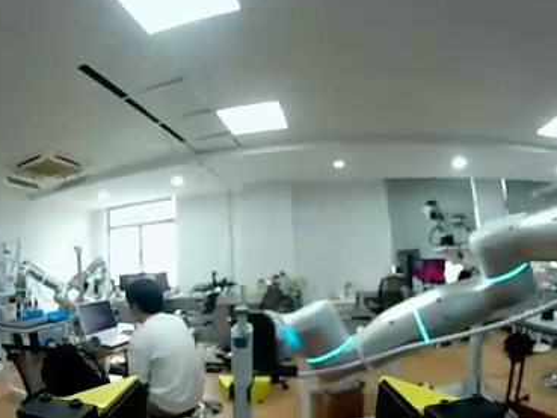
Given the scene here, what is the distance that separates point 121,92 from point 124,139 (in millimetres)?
1001

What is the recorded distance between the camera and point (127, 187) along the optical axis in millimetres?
4546

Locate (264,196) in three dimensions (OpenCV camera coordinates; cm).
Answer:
(-22.2, -20.1, 532.3)

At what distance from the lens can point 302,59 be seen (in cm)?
219.5

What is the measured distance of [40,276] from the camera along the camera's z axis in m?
2.056

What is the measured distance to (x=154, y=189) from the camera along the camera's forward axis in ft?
15.902

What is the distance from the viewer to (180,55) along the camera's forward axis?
1969 mm

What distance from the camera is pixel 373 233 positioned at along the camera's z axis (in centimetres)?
515.8

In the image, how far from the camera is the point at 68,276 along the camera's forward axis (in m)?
4.681

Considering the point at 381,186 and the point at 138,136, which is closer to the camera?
the point at 138,136

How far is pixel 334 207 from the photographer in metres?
5.279

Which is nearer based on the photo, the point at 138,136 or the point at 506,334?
the point at 138,136

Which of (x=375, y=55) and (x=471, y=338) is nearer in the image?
(x=471, y=338)

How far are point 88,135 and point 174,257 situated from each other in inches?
116.12

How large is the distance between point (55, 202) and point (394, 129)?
5423 millimetres

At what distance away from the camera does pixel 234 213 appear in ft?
17.449

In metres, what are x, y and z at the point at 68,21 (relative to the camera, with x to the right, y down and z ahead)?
(-1.152, -1.159, 1.325)

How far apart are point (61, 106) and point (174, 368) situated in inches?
90.24

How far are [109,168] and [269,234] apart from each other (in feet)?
8.824

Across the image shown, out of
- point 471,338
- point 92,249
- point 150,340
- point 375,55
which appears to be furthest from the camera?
point 92,249

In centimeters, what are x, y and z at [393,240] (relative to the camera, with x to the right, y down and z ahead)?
(192.2, 48.1, 512.0)

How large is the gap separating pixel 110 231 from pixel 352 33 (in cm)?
534.6

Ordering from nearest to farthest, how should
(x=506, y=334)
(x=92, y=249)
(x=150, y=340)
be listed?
(x=150, y=340), (x=506, y=334), (x=92, y=249)
